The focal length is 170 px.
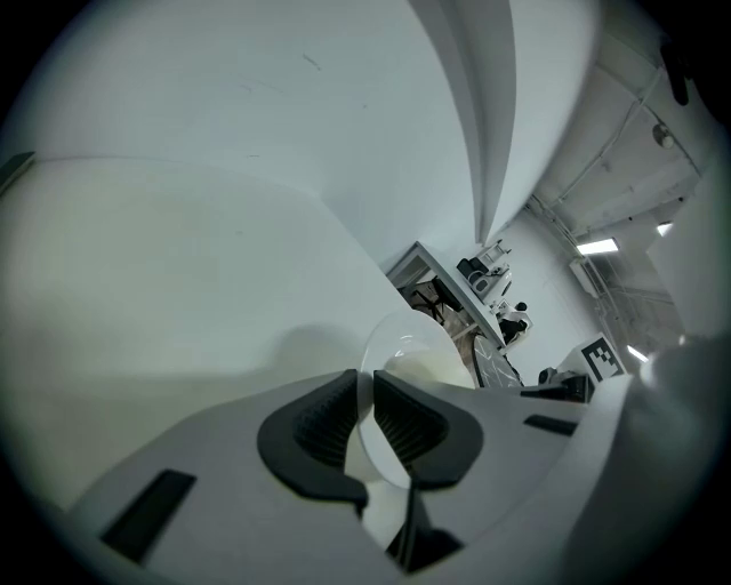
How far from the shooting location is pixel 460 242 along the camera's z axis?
2353 mm

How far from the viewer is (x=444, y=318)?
2714 mm

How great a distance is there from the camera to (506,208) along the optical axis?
1704 millimetres

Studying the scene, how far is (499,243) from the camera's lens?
147.42 inches

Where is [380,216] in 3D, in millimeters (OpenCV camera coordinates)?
(75, -320, 756)

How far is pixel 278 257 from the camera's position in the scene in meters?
0.221

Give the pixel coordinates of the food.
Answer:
(427, 369)

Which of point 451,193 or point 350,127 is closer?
point 350,127

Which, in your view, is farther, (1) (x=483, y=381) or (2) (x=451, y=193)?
(2) (x=451, y=193)

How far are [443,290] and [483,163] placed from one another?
1517mm

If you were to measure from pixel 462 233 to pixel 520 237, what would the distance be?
3161 mm

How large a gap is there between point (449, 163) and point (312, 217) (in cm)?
76.2

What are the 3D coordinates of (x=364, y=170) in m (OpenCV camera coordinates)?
(0.001, -0.373, 0.496)

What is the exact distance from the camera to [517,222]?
3427 mm

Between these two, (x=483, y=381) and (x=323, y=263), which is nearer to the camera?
(x=323, y=263)

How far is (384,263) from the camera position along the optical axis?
124.3cm

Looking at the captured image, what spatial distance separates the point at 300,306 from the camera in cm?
19.5

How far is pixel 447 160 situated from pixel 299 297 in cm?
89.2
